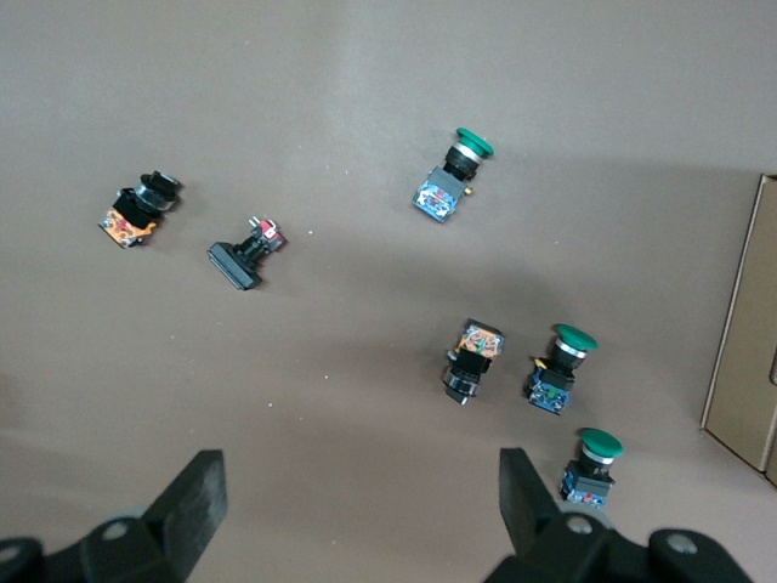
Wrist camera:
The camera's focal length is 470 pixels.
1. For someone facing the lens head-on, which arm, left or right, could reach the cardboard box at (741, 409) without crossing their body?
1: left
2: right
1
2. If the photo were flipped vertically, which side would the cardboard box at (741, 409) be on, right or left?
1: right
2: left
1
